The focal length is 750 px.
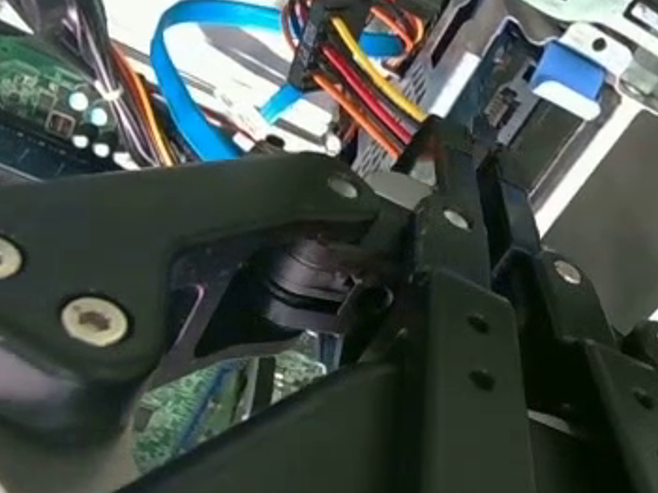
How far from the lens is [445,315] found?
0.089 meters

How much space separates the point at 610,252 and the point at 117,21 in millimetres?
227

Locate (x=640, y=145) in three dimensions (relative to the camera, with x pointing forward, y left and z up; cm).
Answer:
(26.9, -11.8, 3.8)

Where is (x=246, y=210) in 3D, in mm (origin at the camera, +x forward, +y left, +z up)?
(95, 10, 5)

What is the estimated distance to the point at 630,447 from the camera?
80mm

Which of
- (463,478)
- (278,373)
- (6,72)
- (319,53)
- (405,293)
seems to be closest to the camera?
(463,478)

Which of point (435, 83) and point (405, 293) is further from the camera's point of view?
point (435, 83)

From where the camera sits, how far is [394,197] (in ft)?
0.404

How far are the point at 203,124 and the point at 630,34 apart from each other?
0.096 metres

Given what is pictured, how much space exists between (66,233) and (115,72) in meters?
0.199

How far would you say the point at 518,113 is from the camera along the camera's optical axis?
0.583 feet

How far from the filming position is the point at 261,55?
13.12 inches

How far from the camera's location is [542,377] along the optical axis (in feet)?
0.349

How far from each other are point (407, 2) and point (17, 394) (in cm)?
11.0

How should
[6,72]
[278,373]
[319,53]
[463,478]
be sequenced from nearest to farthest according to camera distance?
[463,478] → [319,53] → [6,72] → [278,373]

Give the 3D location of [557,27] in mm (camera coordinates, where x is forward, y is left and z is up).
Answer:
(164, -52, 50)

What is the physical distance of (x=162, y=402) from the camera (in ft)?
1.425

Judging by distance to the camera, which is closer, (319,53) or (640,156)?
(319,53)

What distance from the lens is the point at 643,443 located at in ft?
0.266

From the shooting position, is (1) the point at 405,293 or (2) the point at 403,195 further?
(2) the point at 403,195

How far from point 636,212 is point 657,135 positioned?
3.2cm

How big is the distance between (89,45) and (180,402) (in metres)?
0.236

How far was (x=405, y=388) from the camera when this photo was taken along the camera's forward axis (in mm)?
82
